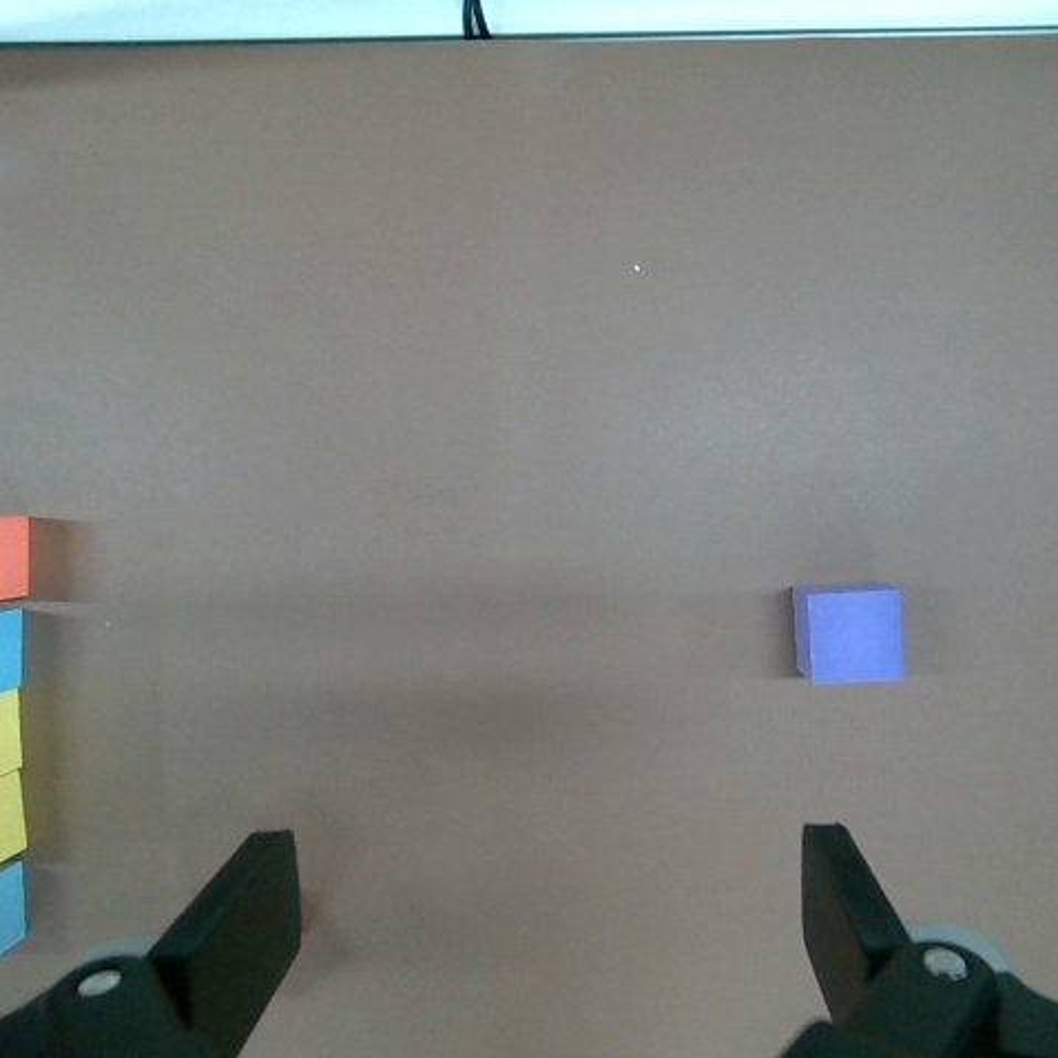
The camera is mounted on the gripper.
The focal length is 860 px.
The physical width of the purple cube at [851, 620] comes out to seven centimetres.
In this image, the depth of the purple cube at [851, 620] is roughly fifty-six centimetres.
